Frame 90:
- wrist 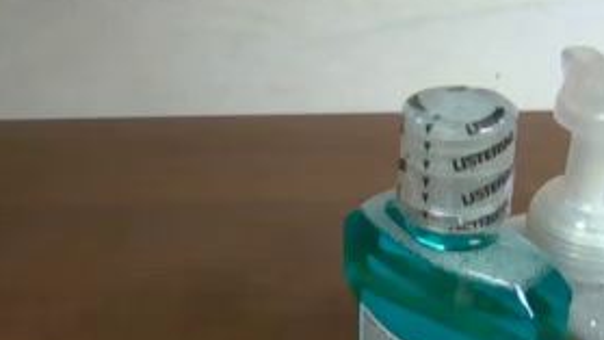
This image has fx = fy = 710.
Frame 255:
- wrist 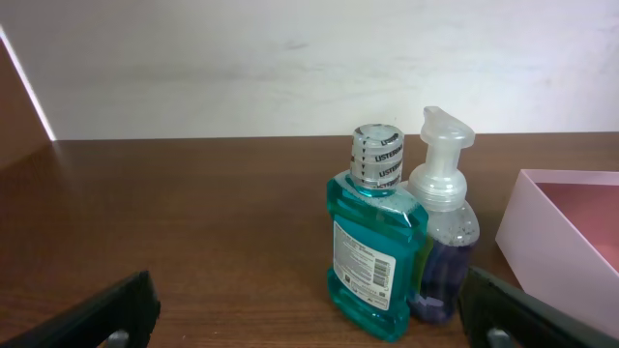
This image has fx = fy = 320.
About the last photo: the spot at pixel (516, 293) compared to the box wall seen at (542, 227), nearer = the spot at pixel (516, 293)
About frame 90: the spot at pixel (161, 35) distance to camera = 615 mm
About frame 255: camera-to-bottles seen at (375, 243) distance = 208 mm
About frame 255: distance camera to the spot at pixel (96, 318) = 69 mm
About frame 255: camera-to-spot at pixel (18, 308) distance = 292 mm
